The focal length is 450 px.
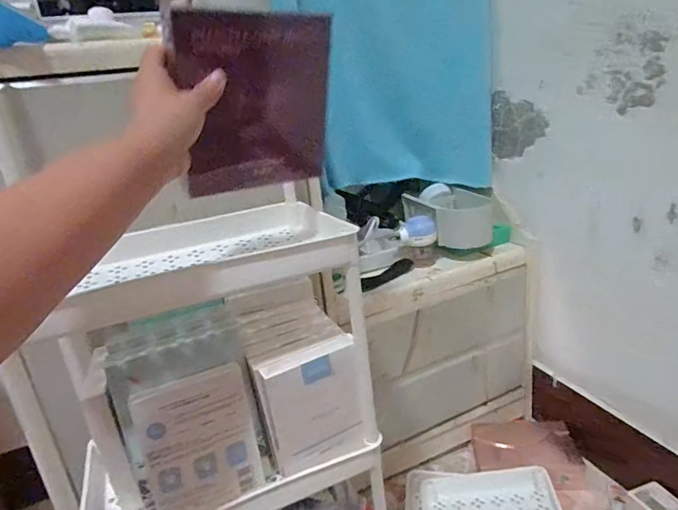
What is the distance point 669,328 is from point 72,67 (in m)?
0.848

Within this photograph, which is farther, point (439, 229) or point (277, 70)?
point (439, 229)

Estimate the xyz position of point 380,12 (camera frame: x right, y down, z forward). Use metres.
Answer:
(0.075, -0.440, 0.820)

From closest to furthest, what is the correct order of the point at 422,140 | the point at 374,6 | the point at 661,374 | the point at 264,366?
the point at 264,366, the point at 661,374, the point at 374,6, the point at 422,140

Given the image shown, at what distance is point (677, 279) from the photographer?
631mm

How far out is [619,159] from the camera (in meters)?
0.648

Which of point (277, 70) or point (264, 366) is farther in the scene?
point (264, 366)

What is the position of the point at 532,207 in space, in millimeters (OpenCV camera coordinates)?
(353, -86, 819)

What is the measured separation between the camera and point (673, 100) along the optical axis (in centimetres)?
55.1

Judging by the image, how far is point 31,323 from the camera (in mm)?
271

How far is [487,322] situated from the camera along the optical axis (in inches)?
32.07

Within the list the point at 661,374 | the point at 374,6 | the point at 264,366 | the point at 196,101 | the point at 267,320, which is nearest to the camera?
the point at 196,101

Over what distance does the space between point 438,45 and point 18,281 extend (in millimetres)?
794

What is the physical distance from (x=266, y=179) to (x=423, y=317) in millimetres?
411

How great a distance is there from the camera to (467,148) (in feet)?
2.861

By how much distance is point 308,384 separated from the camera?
0.460 meters

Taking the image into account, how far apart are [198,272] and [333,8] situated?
633 mm

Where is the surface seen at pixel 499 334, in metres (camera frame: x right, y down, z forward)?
(0.294, 0.146, 0.828)

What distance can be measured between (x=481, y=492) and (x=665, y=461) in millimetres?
292

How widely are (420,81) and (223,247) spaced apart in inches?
21.05

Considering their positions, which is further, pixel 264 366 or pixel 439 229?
pixel 439 229

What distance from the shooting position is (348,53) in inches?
33.34

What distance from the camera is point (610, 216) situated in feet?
2.255
